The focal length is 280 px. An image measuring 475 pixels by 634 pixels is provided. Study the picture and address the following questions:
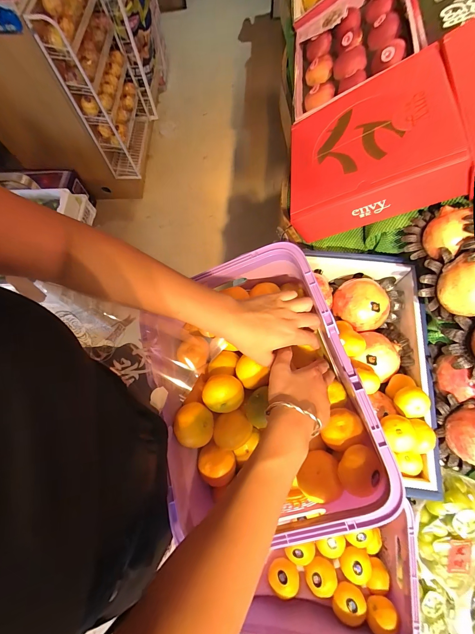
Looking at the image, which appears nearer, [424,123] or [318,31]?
[424,123]

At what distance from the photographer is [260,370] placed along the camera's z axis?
402mm

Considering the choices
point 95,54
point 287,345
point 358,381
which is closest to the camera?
point 358,381

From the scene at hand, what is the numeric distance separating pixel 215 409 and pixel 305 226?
1.533 feet

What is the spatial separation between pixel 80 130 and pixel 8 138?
0.38 metres

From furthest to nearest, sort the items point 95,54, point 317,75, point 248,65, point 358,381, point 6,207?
1. point 248,65
2. point 95,54
3. point 317,75
4. point 358,381
5. point 6,207

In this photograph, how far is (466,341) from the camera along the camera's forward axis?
0.51 m

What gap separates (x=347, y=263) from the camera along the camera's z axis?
645 millimetres

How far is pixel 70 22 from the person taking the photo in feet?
3.33

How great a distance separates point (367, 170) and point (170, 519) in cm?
67.0

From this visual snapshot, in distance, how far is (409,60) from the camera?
1.925 feet

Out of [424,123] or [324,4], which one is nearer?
[424,123]

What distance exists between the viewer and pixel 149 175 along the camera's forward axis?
5.961 ft

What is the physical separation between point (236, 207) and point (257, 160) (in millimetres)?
308

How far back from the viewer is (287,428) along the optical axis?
0.967ft

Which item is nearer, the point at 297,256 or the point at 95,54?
the point at 297,256

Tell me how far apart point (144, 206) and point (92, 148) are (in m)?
0.36

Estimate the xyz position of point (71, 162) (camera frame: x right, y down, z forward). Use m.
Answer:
(-0.851, -0.795, 1.455)

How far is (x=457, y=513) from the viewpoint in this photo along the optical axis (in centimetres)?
49.0

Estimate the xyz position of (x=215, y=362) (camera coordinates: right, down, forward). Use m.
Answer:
(-0.033, 0.070, 0.432)

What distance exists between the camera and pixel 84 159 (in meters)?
1.43

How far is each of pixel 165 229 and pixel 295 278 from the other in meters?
1.31

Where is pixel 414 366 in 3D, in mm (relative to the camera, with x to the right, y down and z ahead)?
(363, 101, 573)
